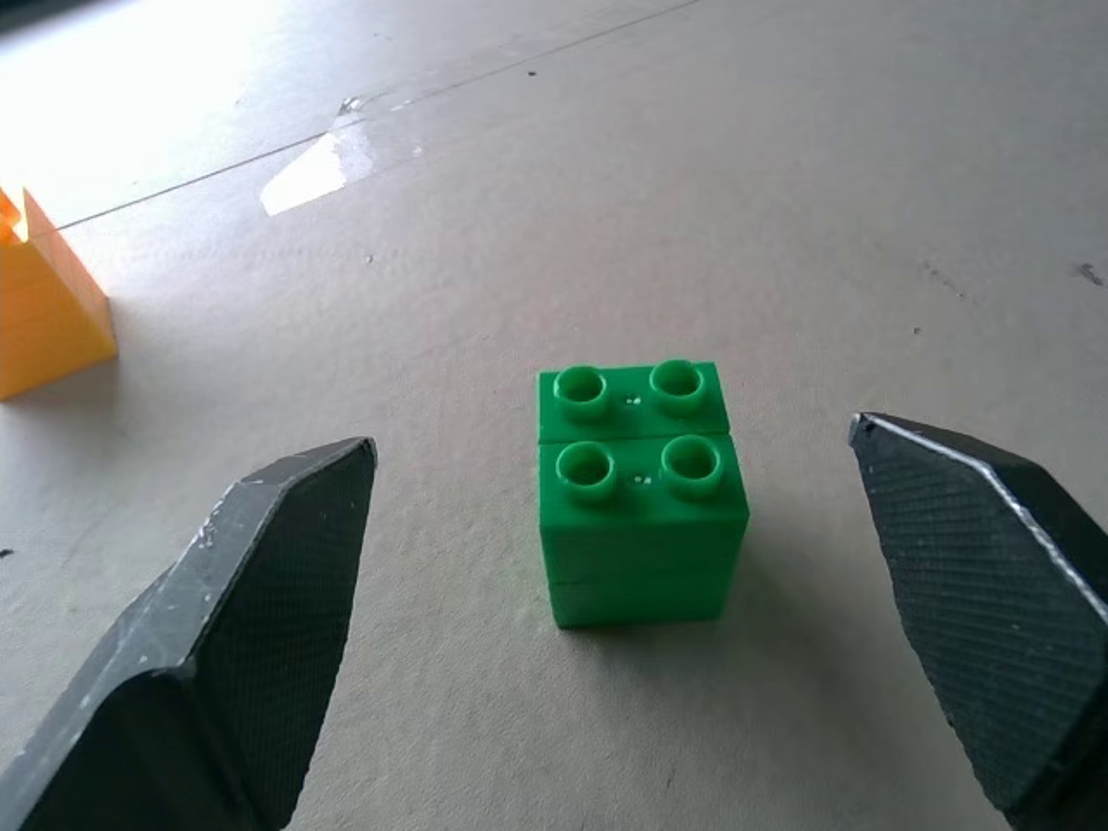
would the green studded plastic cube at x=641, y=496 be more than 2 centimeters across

yes

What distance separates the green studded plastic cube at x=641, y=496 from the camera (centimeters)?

Roughly 10.6 centimeters from the viewpoint.

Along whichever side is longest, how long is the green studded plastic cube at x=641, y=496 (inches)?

I make the green studded plastic cube at x=641, y=496 about 1.9 inches.

